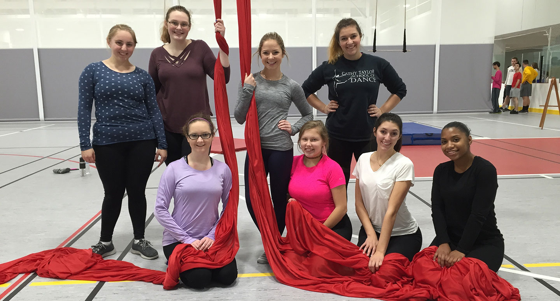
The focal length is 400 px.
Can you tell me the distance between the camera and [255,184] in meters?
2.18

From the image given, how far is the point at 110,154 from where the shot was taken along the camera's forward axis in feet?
7.30

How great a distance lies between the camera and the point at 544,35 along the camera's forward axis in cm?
1048

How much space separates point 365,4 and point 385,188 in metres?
8.55

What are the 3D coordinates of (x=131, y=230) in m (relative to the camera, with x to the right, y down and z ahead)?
(-1.06, 0.57, 2.86)

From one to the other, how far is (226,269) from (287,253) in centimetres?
35

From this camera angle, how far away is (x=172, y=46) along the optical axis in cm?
240

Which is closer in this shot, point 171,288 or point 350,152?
point 171,288

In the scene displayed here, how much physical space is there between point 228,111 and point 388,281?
124 centimetres

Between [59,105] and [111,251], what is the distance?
8.74m

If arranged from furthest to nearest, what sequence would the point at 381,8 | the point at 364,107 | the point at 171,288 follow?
the point at 381,8, the point at 364,107, the point at 171,288

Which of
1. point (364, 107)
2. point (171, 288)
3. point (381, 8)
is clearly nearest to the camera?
point (171, 288)

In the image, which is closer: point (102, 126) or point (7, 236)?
point (102, 126)

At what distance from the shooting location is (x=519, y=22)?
33.4 ft

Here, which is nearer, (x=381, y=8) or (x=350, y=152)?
(x=350, y=152)

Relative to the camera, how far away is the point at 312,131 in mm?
2197

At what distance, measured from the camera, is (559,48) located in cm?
972

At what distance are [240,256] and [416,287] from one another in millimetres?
1024

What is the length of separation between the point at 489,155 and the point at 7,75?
34.0ft

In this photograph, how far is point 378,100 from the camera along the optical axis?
9844 millimetres

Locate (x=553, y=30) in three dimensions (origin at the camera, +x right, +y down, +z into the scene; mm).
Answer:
(6593, -2901, 9656)

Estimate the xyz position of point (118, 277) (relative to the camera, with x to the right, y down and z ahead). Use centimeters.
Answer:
(-84, 66, 208)

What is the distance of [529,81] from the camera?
1017 cm
